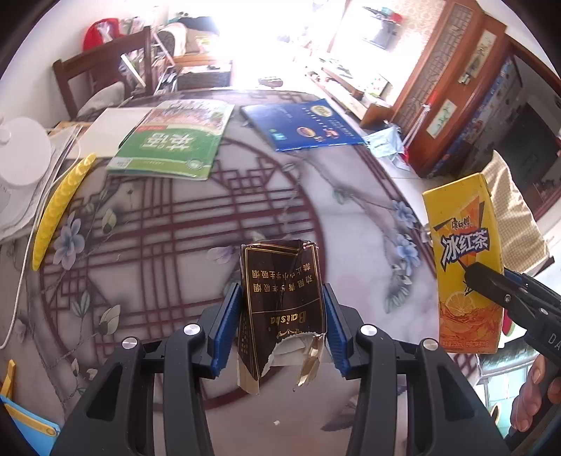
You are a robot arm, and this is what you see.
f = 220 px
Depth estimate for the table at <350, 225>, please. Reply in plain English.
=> The distance from the camera to the table at <350, 225> is 31.4 centimeters.
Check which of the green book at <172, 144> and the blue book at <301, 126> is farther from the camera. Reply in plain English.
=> In terms of distance to the camera, between the green book at <172, 144> and the blue book at <301, 126> the larger belongs to the blue book.
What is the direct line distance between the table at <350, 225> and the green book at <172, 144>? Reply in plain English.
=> The real-world distance between the table at <350, 225> and the green book at <172, 144> is approximately 31.8 centimeters.
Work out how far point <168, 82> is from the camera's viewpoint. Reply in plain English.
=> Seen from the camera, point <168, 82> lies at a depth of 94.1 centimeters.
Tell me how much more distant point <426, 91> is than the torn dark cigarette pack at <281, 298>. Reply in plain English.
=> Seen from the camera, point <426, 91> lies further off than the torn dark cigarette pack at <281, 298> by about 136.7 centimeters.
